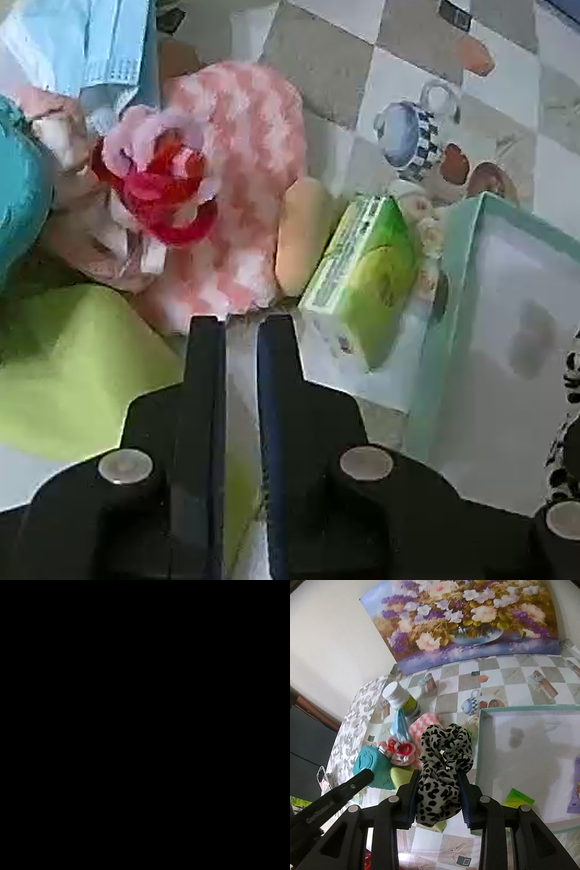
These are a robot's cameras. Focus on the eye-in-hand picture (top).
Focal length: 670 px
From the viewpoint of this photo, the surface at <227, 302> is 26.2 cm away.
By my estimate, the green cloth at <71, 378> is 23.4 cm from the camera.
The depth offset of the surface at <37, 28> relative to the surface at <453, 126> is -12.8 cm.
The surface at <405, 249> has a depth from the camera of 30.0 cm.
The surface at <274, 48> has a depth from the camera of 34.5 cm.
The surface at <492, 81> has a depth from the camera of 40.8 cm.
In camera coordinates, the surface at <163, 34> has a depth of 31.9 cm.
